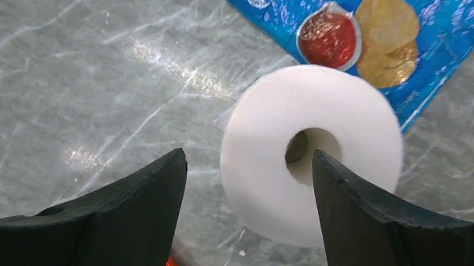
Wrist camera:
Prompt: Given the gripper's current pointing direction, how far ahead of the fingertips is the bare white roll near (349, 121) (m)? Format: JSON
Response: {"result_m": 0.038}

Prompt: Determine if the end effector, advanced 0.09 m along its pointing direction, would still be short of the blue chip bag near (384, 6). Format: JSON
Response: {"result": true}

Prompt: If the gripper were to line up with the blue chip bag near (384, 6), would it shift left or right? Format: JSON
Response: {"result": "right"}

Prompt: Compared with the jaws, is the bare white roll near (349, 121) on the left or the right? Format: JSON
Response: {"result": "right"}

